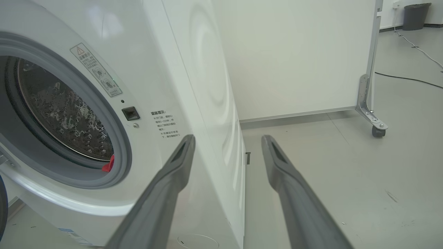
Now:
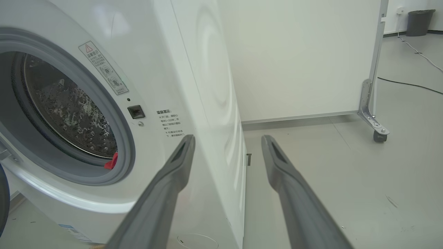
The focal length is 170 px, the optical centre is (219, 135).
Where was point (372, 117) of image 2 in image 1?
[370, 112]
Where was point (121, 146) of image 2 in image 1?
[118, 148]
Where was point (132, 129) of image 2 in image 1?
[127, 131]
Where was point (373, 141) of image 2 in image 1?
[372, 136]
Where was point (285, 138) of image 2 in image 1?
[283, 136]
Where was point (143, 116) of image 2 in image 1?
[138, 117]
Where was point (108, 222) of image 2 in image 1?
[107, 225]
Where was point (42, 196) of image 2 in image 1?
[40, 200]
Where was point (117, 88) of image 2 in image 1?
[110, 89]
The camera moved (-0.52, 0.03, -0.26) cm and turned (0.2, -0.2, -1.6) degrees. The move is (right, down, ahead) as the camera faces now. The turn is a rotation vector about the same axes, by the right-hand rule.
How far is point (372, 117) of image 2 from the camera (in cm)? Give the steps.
Match in image 1: (370, 112)
Lens distortion: too large to triangulate
Estimated depth: about 77.0 cm
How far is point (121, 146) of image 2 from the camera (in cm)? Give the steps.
Match in image 1: (118, 148)
Lens distortion: small
Corrected for the turn = (118, 148) rotated by (-0.2, 0.2, 1.6) degrees = (118, 146)
Parallax in x = 118 - 121 = -3 px, too small to triangulate
Estimated depth: about 30.7 cm
